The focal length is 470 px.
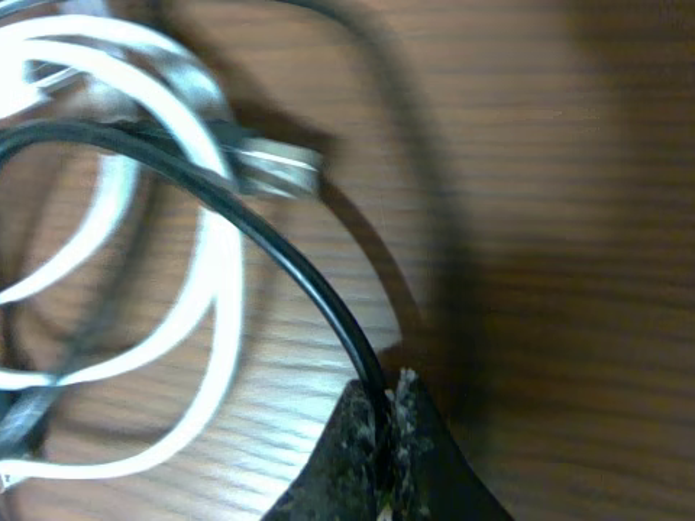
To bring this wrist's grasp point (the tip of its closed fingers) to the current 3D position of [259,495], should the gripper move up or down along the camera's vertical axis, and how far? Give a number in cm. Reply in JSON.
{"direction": "down", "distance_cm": 1.9}

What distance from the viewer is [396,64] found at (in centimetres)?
10.3

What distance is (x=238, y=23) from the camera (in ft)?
0.377

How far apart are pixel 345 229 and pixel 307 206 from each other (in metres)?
0.011

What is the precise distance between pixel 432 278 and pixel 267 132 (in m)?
0.052

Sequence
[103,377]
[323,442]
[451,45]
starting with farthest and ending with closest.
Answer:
[103,377]
[451,45]
[323,442]

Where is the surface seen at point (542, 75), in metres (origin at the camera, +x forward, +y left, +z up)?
(0.093, -0.040, 0.038)

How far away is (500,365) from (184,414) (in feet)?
0.246

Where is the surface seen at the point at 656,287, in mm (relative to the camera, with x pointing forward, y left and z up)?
(86, -59, -5)

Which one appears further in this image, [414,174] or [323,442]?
[414,174]

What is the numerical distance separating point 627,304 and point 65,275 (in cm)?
13.4

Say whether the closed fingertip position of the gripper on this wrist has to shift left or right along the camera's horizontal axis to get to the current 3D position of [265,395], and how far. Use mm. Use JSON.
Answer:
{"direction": "left", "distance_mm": 24}

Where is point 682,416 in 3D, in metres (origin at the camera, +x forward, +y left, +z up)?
(0.084, -0.063, -0.029)

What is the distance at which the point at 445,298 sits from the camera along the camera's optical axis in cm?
9.8

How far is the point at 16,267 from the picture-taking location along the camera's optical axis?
0.132m

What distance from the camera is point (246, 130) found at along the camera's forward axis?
0.356 feet

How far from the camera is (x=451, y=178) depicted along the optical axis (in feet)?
0.322

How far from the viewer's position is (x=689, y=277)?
0.084 meters

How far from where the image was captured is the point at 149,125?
11.5 cm

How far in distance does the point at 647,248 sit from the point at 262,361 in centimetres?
8.4

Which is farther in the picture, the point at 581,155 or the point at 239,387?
the point at 239,387

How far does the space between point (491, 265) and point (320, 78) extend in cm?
5.7

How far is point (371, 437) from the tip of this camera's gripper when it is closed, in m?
0.023

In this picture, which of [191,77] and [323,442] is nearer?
[323,442]

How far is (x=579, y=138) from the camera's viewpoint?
9.1 cm

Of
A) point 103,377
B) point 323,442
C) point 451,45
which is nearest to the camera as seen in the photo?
point 323,442

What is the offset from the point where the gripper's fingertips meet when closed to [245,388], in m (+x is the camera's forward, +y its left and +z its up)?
(0.016, 0.029, 0.005)
